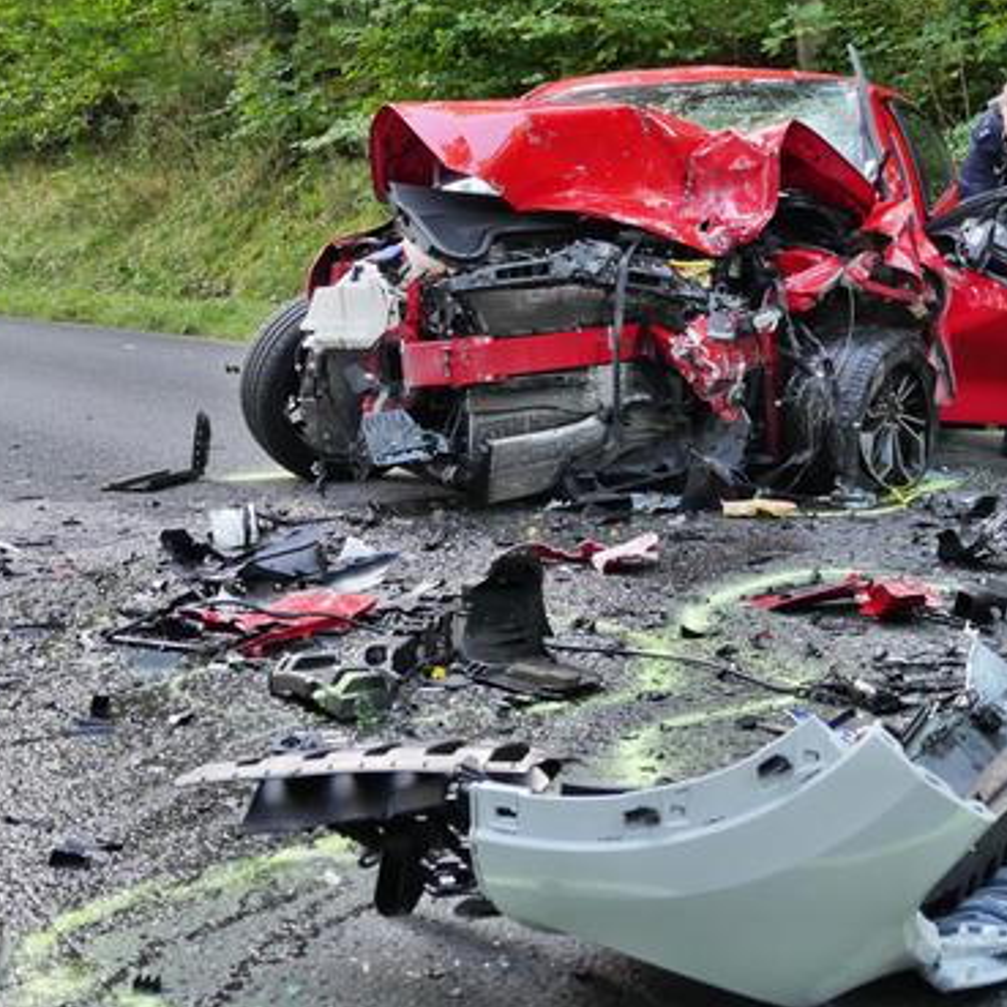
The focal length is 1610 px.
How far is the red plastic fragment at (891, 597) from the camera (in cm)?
444.1
